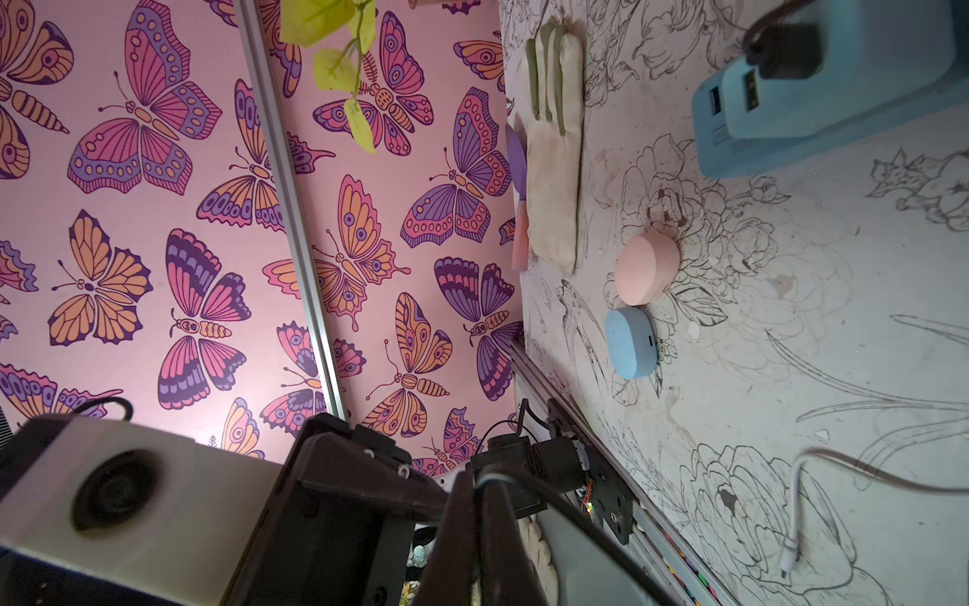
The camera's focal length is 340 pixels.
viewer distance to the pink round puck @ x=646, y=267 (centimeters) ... 25.5
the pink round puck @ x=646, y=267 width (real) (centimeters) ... 4.3
